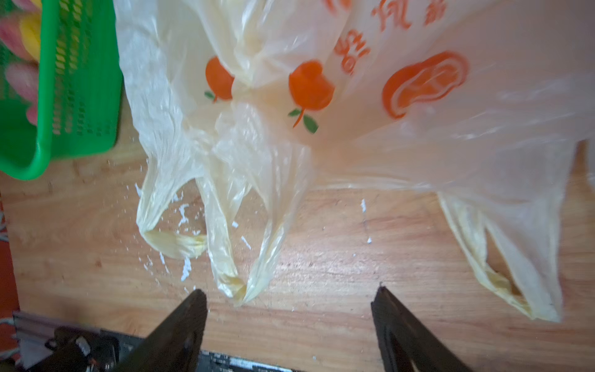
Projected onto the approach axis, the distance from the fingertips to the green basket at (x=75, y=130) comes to 20 centimeters.
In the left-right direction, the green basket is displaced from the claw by 28 centimeters left.
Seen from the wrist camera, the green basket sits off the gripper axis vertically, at 2 centimeters up.
